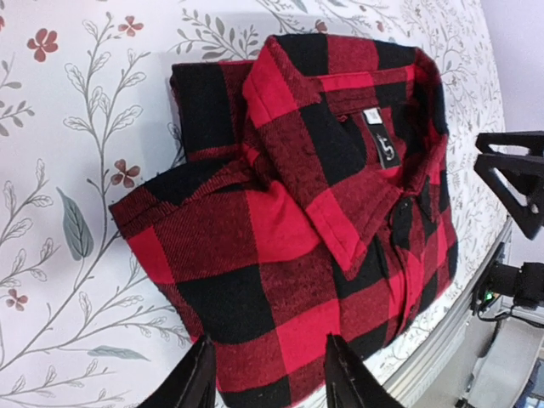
Which has the larger depth value, the spot at column 493, row 377 or the spot at column 329, row 52?

The spot at column 493, row 377.

what's the real distance the spot at column 188, row 36 to the spot at column 251, row 61
Answer in metres. Roughly is fine.

0.04 meters.

At what distance from the camera does the spot at column 188, row 36 appear in metres? Roughly is fine.

0.13 meters.

how far away is the spot at column 356, row 378 from the camera in this shot
Answer in metres. Roughly is fine.

0.06 meters.

Could you estimate how far the spot at column 251, row 61 is from the camera in metres? Roughly is fine.

0.13 meters.

Say which is nearer to the lens: the spot at column 496, row 331 or the spot at column 303, row 141.

The spot at column 303, row 141.

